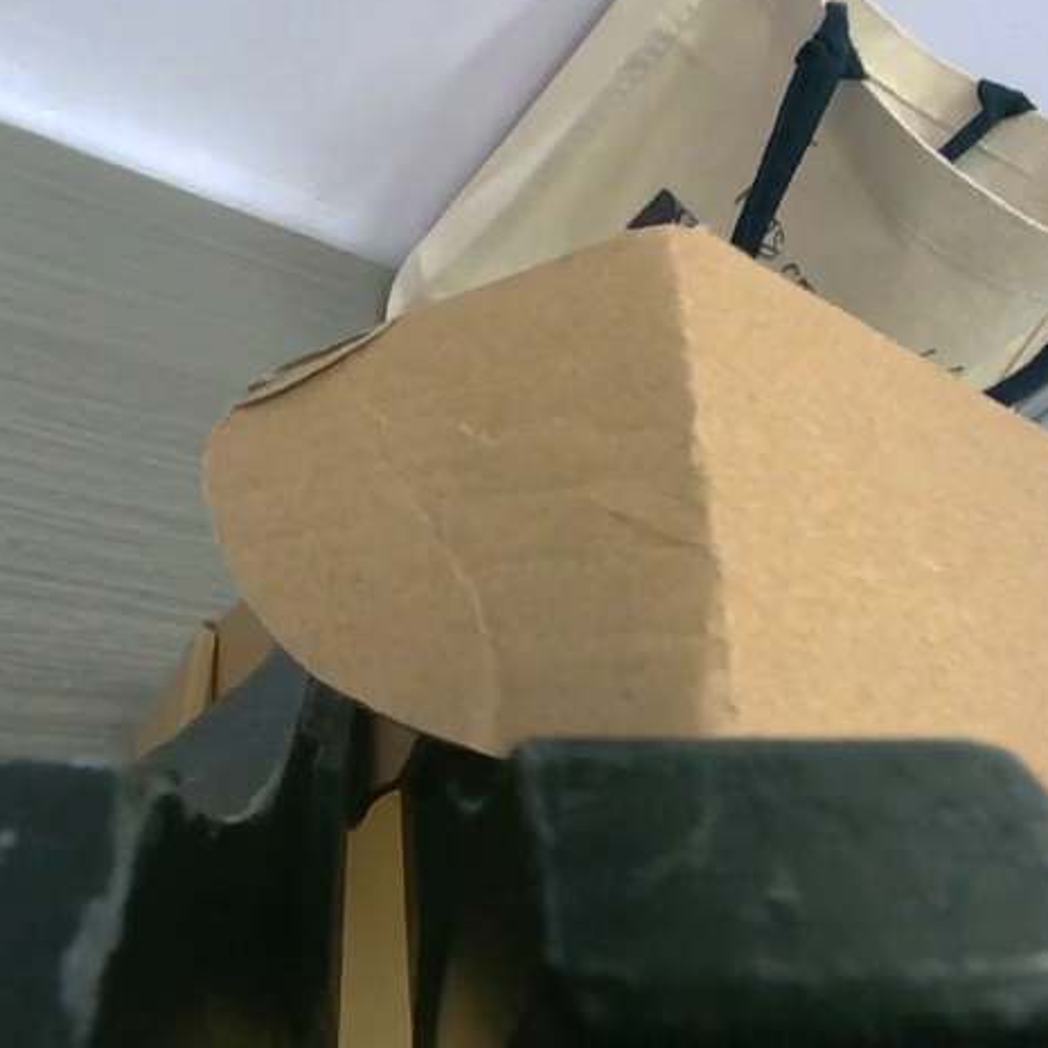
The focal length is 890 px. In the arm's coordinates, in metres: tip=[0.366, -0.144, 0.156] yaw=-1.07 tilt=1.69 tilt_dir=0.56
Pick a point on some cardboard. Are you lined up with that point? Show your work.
Cardboard: at (625, 490)
Spot straight below the gripper: (128, 930)
Offset right in the picture ≈ -0.016 m, after correcting for the viewing angle (in raw pixels, the point is right of the landing spot)
Offset up in the picture ≈ -0.047 m, after correcting for the viewing angle (in raw pixels, the point is above the landing spot)
Picture right, in the arm's axes = (cos(yaw), sin(yaw)) = (cos(-1.07), sin(-1.07)) = (0.480, -0.877)
Picture up, in the arm's axes = (-sin(yaw), cos(yaw)) = (0.877, 0.480)
Move = offset right × picture right + offset up × picture up = -0.016 × (0.480, -0.877) + (-0.047) × (0.877, 0.480) = (-0.049, -0.009) m
Target = tip + move = (0.366, -0.144) + (-0.049, -0.009) = (0.317, -0.153) m
Distance to move = √((-0.049)² + (-0.009)²) = 0.050 m
Lined up (within 0.02 m)? 0.050 ≥ 0.02, so no
